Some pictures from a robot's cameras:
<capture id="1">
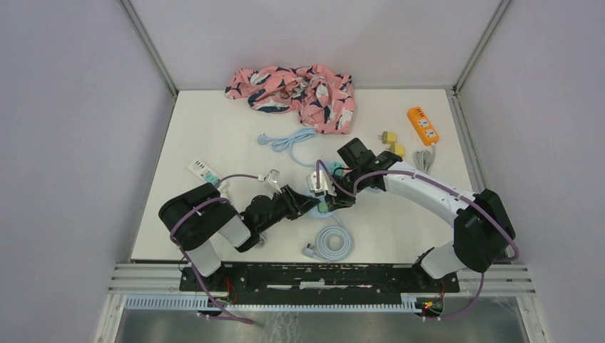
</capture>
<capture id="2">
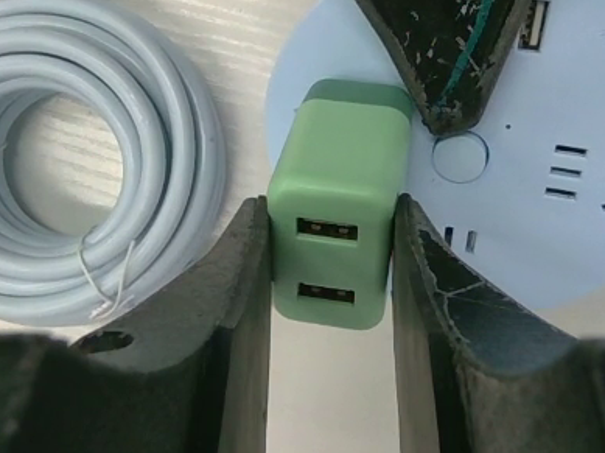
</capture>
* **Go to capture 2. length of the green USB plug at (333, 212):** 5.6 centimeters.
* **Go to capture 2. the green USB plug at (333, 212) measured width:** 2.5 centimeters.
